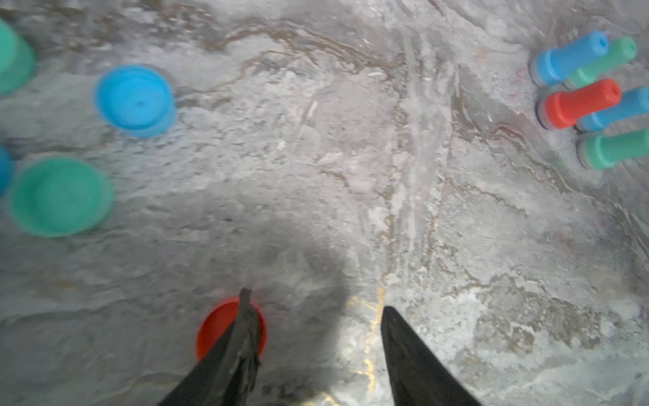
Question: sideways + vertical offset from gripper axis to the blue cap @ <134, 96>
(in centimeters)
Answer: Left: 7.4 centimeters / up: 7.8 centimeters

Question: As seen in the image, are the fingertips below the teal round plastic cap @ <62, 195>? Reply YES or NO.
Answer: YES

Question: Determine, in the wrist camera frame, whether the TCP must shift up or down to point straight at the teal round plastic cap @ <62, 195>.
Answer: Up

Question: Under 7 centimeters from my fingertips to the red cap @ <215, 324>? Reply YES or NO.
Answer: YES

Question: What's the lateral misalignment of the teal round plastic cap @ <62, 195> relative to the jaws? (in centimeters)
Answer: Left: 9.1 centimeters

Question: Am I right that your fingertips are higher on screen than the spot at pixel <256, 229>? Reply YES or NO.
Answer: NO

